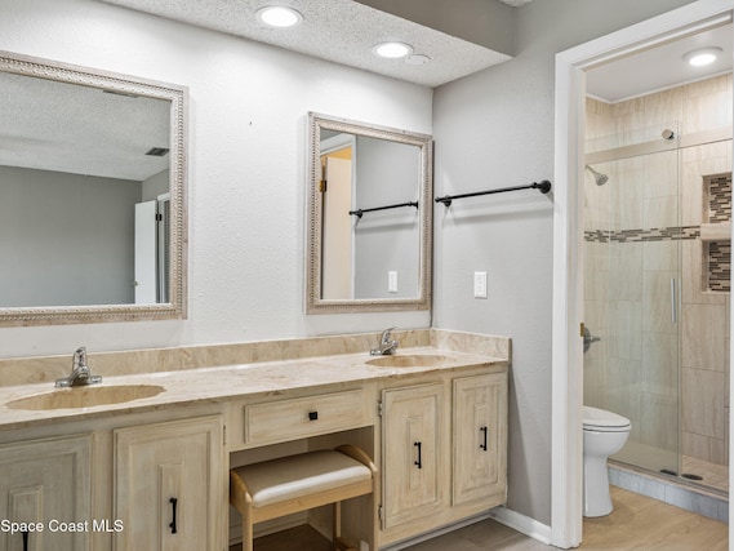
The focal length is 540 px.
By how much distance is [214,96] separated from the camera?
7.53ft

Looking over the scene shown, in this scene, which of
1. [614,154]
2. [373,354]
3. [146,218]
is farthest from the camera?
[614,154]

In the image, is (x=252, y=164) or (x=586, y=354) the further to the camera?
(x=586, y=354)

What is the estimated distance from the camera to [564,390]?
233 centimetres

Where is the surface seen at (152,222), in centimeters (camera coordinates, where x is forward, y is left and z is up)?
(214, 85, 21)

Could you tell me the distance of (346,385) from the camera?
207cm

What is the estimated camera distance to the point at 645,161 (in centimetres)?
327

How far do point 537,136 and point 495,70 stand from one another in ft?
1.47

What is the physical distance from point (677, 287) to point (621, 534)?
1.48 meters

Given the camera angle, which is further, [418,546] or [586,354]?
[586,354]

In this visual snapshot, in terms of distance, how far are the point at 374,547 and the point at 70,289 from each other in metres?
1.51

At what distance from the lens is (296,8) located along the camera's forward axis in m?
2.10

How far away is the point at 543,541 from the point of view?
94.8 inches

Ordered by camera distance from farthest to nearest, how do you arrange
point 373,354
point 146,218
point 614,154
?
1. point 614,154
2. point 373,354
3. point 146,218

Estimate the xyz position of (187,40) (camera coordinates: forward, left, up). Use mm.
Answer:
(2230, 737, 964)

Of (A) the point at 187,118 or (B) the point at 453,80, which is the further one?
(B) the point at 453,80

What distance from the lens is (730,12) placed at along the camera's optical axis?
1843mm

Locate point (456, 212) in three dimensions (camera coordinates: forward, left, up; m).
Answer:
(2.87, -0.47, 0.33)

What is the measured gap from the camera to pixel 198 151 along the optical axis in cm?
225

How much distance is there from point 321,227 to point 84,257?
3.35 ft

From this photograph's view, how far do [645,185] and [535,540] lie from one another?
6.96 ft

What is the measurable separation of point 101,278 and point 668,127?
313 cm

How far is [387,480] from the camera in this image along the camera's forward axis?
219 centimetres
